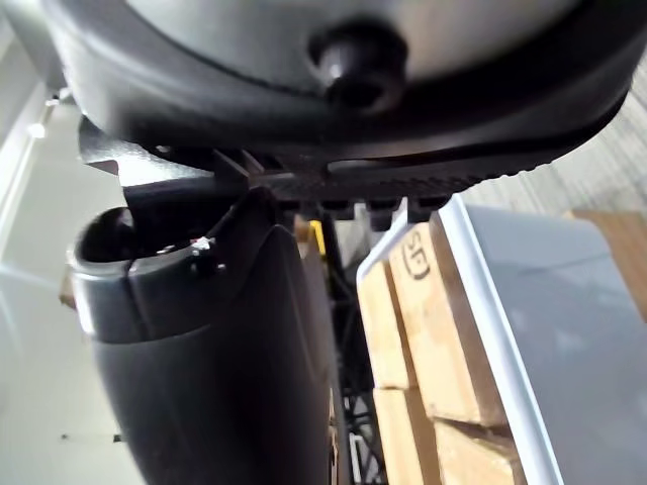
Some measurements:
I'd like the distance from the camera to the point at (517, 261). It's roughly 13.9 inches from the lens.
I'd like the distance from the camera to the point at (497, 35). It's roughly 1.8 inches from the lens.
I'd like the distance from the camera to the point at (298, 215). It's roughly 3.5 inches from the lens.
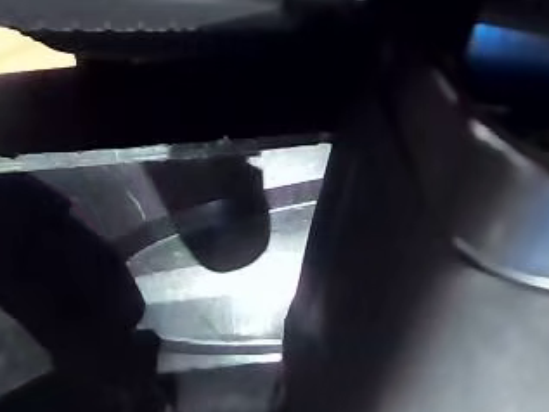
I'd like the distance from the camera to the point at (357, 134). It's roughly 2.3 inches from the lens.
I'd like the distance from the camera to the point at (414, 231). It's roughly 1.9 inches from the lens.
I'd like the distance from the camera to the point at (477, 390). It's roughly 2.0 inches from the lens.
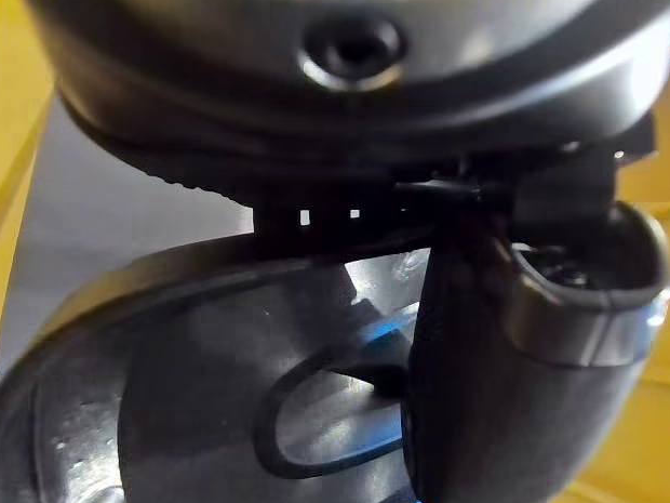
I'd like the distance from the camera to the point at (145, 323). It's roughly 3.1 inches from the lens.
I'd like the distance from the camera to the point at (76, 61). It's roughly 1.9 inches from the lens.
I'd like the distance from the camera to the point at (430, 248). It's roughly 3.1 inches from the lens.
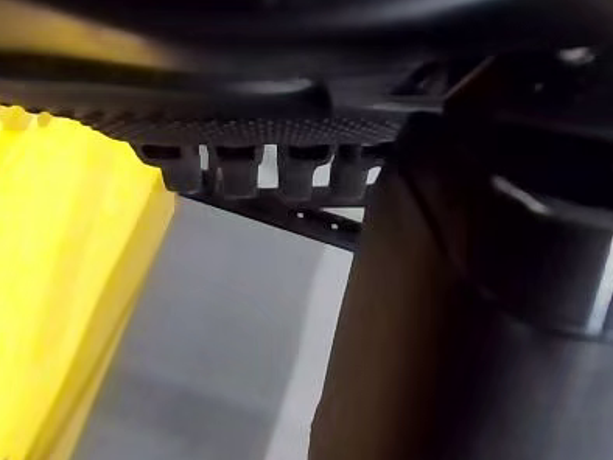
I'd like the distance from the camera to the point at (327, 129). It's roughly 2.9 inches from the lens.
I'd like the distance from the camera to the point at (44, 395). It's roughly 14.0 inches from the lens.
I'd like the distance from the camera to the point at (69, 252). It's roughly 12.4 inches from the lens.
